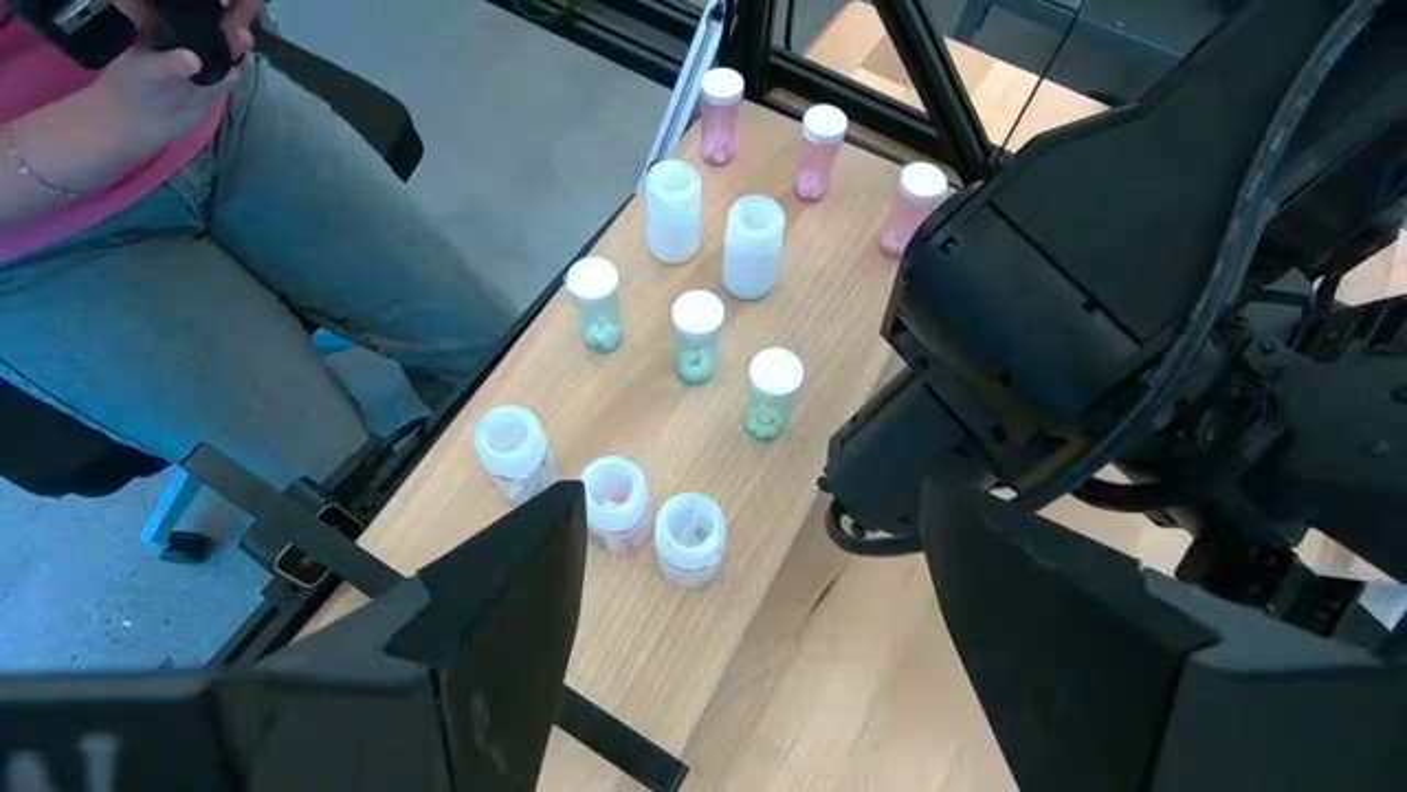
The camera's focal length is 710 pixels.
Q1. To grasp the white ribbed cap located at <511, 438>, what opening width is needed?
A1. 33 mm

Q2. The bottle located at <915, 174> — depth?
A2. 414 mm

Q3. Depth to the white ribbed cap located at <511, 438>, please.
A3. 345 mm

